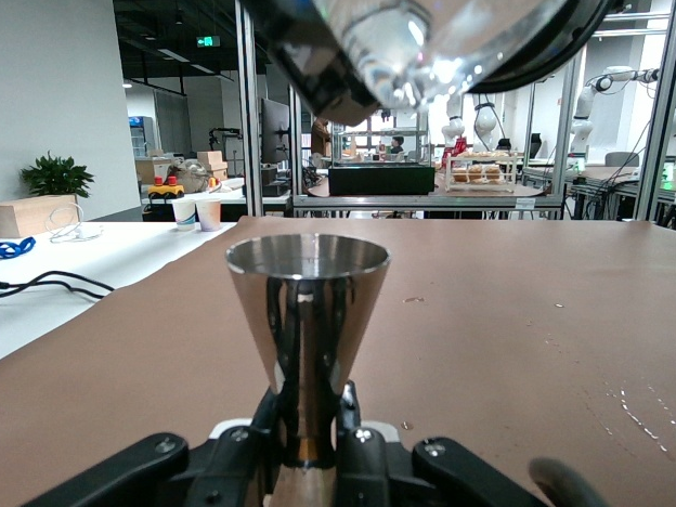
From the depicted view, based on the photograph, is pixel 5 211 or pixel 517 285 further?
pixel 5 211

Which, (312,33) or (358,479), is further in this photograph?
(312,33)

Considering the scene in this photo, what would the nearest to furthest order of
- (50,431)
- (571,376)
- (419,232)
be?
1. (50,431)
2. (571,376)
3. (419,232)

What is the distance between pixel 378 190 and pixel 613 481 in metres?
1.72

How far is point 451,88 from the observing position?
17.1cm

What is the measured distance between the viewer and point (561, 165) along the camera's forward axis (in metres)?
1.80

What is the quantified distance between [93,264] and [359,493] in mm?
933

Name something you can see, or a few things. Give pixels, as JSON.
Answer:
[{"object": "clear cup", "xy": [417, 44]}]

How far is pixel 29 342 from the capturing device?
49.9 centimetres

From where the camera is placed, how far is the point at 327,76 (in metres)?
0.17

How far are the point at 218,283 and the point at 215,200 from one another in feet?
1.86

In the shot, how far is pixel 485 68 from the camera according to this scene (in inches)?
6.65

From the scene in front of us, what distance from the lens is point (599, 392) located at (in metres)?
0.38

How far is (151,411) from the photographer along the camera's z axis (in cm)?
36.6

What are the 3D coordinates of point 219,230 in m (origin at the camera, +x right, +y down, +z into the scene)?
(-0.344, -0.067, 1.217)

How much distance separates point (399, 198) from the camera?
187.2 centimetres

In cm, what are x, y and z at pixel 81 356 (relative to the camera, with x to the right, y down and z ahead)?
(-28.6, 11.6, 46.3)

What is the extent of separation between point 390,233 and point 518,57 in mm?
922
